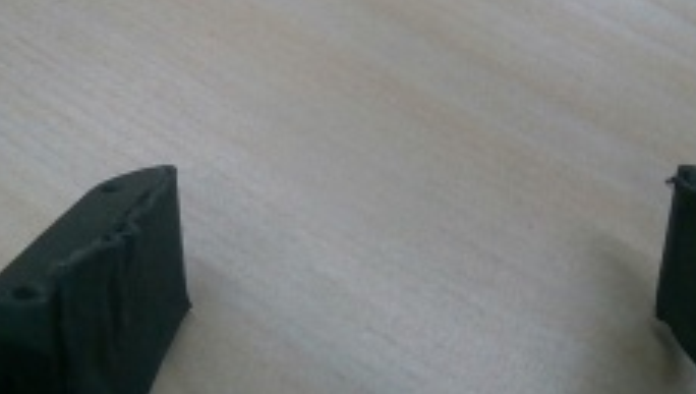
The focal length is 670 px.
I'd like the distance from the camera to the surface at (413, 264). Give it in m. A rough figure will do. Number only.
0.11

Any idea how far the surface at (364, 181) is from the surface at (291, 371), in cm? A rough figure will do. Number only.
3

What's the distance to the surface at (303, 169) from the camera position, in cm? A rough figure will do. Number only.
12

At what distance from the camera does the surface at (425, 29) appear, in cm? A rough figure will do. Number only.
13

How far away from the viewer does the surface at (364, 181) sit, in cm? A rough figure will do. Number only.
12

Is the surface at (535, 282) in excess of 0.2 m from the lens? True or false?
False.

